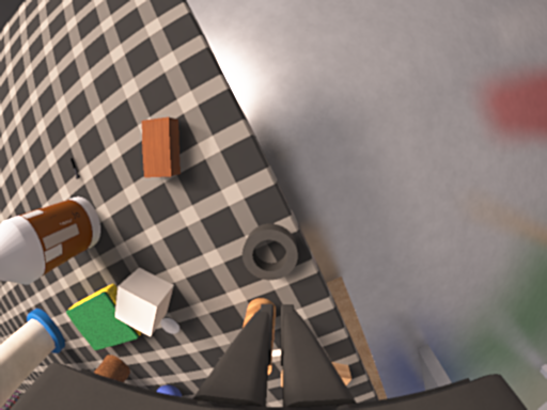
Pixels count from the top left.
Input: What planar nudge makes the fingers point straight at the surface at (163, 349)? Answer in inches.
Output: left by 6.1 inches; down by 7.3 inches
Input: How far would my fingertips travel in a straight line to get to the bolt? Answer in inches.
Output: about 11.1 inches
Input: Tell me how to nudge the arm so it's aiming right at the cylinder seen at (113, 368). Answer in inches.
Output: left by 9.6 inches; down by 9.1 inches
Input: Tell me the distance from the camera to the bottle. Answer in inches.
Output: about 6.9 inches
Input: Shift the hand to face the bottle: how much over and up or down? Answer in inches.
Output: left by 8.4 inches; up by 0.1 inches
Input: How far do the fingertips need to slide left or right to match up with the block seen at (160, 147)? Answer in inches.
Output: left by 4.2 inches
